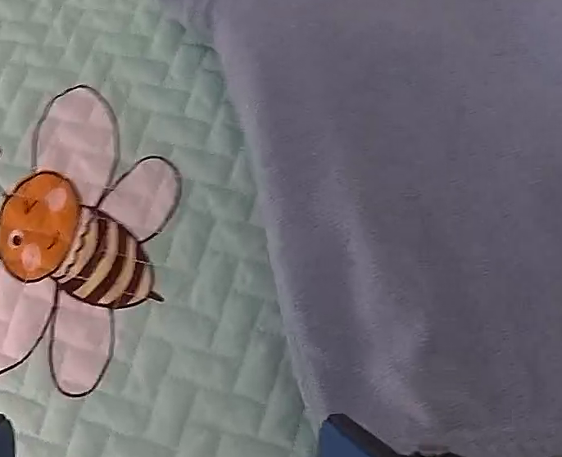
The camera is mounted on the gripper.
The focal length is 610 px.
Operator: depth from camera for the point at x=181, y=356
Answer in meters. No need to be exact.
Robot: About 0.25 m.
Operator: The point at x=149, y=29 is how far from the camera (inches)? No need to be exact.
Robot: Approximately 12 in.
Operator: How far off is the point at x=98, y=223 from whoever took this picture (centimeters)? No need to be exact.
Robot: It's about 26 cm away.
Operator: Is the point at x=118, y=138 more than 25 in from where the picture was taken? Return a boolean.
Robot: False
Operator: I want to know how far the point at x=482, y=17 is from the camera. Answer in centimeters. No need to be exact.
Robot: 29 cm, roughly.
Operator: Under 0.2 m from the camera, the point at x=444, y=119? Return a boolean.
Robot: False
